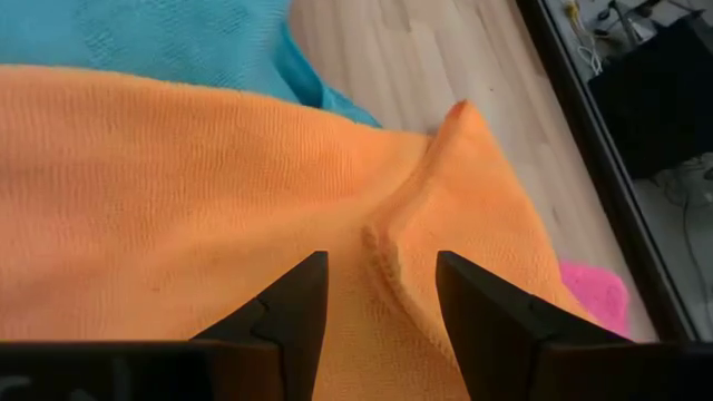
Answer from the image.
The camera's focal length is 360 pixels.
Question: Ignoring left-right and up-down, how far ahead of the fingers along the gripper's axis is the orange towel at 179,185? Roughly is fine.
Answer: 4 centimetres

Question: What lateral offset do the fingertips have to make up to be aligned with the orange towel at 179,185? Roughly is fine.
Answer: left by 8 centimetres

